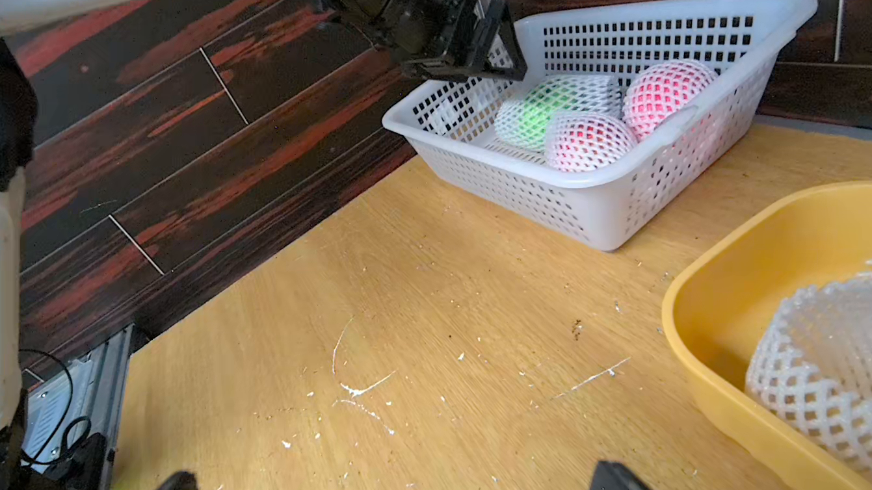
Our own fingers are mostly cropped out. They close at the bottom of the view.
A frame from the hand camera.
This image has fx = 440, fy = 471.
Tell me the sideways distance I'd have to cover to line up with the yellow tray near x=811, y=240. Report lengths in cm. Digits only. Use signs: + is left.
-26.0
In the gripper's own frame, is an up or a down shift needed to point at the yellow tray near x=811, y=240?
down
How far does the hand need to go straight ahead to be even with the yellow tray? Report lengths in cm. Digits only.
18.0
